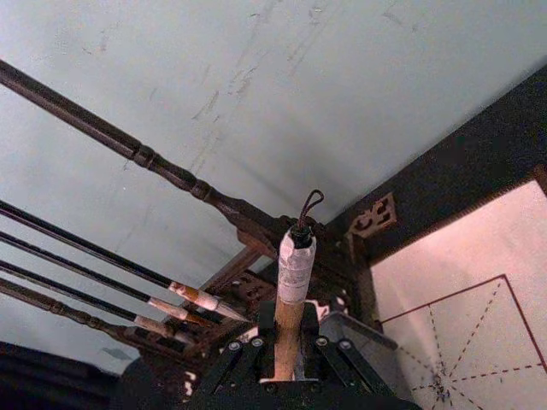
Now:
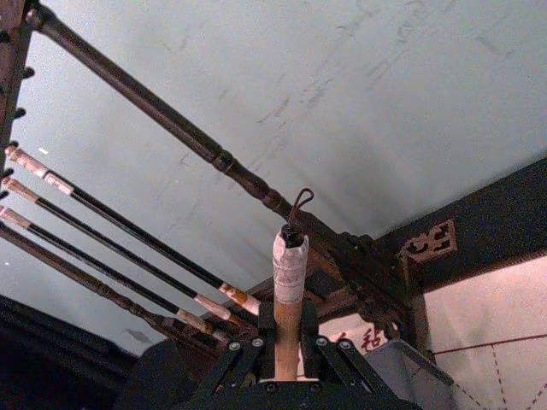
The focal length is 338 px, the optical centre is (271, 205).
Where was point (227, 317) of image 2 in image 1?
[184, 316]
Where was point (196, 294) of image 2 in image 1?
[149, 297]
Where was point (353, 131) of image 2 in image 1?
[286, 118]
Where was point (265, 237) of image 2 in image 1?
[219, 233]
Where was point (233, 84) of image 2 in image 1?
[161, 82]
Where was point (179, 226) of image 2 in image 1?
[134, 234]
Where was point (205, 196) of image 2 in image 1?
[155, 200]
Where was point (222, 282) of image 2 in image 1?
[171, 281]
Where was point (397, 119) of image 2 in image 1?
[325, 100]
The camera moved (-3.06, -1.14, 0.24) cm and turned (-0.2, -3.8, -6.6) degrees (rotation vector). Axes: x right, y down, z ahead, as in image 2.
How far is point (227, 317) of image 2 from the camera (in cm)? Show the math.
Same point in image 1: (184, 316)
Lens distortion: small
Without the rotation = (184, 316) rotated by (0.2, 3.8, 6.6) degrees = (196, 304)
Disparity in x = 196 - 227 = -31 px
Pixels from centre = 196 - 271 = -75 px
Depth = (focal length * move right - pixels from centre * move ahead) / disparity = (338 * (-3.06) - (-75) * 0.24) / (-31) = (-1034.28 - (-18)) / (-31) = -1016.28 / (-31) = 32.8 cm
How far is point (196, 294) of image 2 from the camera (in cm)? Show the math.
Same point in image 1: (149, 297)
Lens distortion: small
Without the rotation = (149, 297) rotated by (0.2, 3.8, 6.6) degrees = (164, 281)
Disparity in x = 164 - 196 = -32 px
Pixels from centre = 164 - 271 = -107 px
Depth = (focal length * move right - pixels from centre * move ahead) / disparity = (338 * (-3.06) - (-107) * 0.24) / (-32) = (-1034.28 - (-25.68)) / (-32) = -1008.6 / (-32) = 31.5 cm
